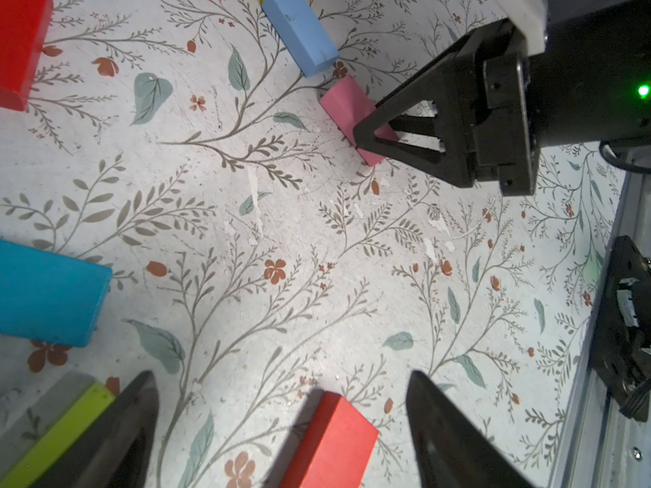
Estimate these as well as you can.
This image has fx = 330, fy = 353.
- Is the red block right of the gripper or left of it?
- The red block lies to the gripper's right.
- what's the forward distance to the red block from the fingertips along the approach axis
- The gripper's remaining advance to be level with the red block is 1.0 inches.
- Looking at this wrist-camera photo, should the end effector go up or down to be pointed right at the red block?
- Going by the hand-eye camera, the hand must shift toward the red block down.
